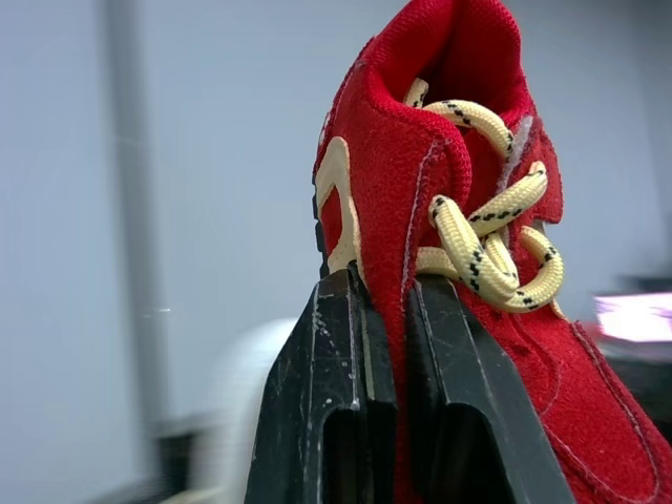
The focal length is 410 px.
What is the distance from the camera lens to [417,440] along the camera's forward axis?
6.5 cm

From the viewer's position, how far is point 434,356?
0.064 m

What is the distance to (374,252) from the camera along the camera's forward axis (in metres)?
0.081

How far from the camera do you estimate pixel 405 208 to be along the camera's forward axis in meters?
0.078

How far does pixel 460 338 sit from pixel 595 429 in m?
0.044

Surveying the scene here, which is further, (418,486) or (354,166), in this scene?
(354,166)

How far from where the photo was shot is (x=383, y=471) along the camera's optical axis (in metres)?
0.062

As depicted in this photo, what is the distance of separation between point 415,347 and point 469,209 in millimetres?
32

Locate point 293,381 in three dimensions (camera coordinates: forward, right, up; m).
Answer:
(0.062, -0.007, -0.020)

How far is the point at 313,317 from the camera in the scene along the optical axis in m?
0.070

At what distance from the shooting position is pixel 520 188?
8.3 centimetres

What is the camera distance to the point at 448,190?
7.6 centimetres

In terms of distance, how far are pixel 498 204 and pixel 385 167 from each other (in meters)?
0.023

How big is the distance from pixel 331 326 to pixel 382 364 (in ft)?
0.035

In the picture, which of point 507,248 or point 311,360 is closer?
point 311,360

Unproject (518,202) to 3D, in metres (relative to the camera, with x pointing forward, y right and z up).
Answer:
(0.082, 0.036, 0.009)

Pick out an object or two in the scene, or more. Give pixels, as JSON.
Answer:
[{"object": "small red shoe", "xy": [462, 210]}]

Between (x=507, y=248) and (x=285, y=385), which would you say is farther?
(x=507, y=248)
